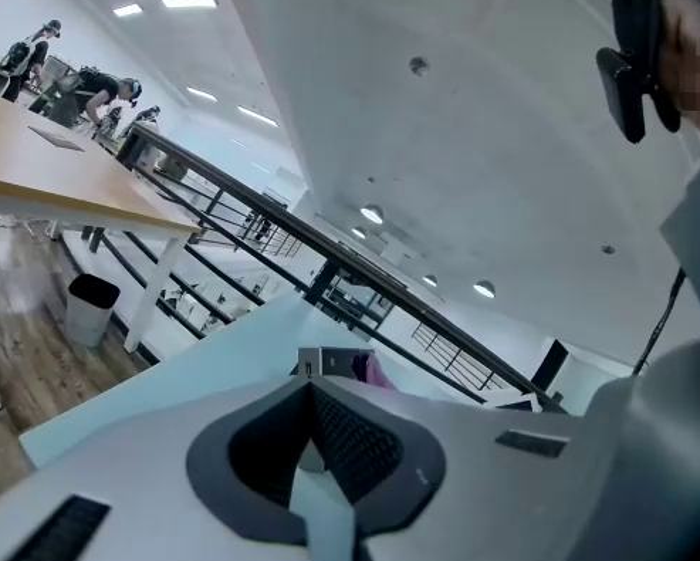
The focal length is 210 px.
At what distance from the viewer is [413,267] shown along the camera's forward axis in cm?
704.6

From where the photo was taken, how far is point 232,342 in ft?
1.023

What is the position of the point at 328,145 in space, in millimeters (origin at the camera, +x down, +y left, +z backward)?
(-2468, 325, -3497)

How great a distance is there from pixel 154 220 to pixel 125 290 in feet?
2.739

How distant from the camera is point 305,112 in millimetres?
2347

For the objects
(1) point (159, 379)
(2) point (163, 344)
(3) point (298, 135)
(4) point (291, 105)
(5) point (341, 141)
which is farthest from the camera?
(5) point (341, 141)

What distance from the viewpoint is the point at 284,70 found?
1527mm

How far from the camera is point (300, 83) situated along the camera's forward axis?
1820 mm

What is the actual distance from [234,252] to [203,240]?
2.630ft

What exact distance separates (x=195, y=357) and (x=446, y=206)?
467.7cm

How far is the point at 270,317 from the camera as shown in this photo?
0.500 meters

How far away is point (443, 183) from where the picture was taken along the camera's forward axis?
357.3cm

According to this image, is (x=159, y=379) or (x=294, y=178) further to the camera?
(x=294, y=178)

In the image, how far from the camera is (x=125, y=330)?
0.739 meters

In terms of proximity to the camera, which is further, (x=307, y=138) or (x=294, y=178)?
(x=294, y=178)

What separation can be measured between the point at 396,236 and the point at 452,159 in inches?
133.68

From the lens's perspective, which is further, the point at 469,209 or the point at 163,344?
the point at 469,209

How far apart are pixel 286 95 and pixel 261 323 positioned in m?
2.650

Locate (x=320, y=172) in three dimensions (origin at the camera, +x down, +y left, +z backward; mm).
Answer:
(-2384, 606, -4366)

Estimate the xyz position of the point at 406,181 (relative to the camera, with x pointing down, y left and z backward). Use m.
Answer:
(-1.939, -1.165, -4.008)

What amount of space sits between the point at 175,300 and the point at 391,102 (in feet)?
16.041

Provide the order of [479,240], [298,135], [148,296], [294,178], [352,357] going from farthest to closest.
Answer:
[294,178] → [479,240] → [298,135] → [148,296] → [352,357]

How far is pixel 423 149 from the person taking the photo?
122.45 inches
